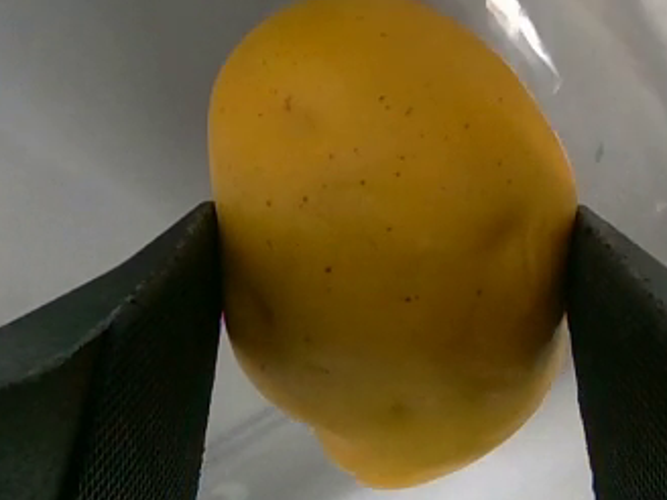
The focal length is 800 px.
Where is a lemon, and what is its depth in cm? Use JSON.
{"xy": [389, 301], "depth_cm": 12.5}
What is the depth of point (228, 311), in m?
0.141
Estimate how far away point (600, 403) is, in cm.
11.5
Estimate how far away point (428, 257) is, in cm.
12.4
